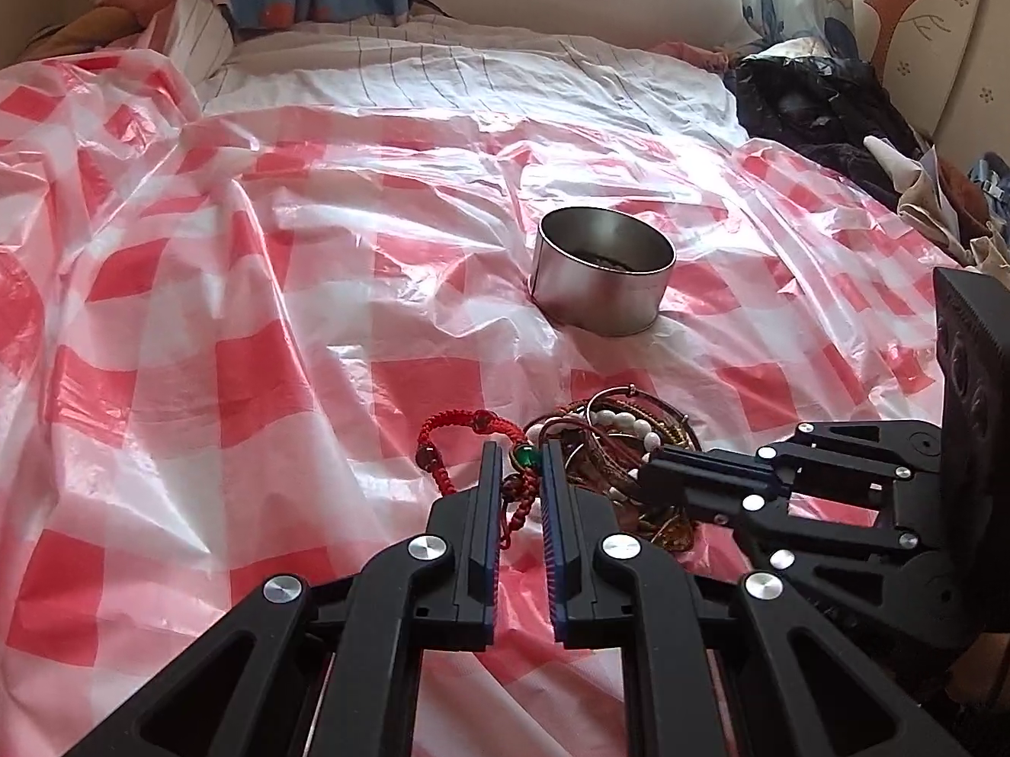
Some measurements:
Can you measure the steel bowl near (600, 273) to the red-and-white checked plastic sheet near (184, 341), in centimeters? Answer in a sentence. The estimated distance from the red-and-white checked plastic sheet near (184, 341) to the steel bowl near (600, 273) is 24.1 cm.
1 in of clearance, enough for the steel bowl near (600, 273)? No.
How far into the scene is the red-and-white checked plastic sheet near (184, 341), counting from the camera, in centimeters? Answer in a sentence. The depth of the red-and-white checked plastic sheet near (184, 341) is 20.1 cm.
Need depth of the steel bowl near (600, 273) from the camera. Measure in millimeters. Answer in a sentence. The distance from the camera to the steel bowl near (600, 273) is 281 mm.
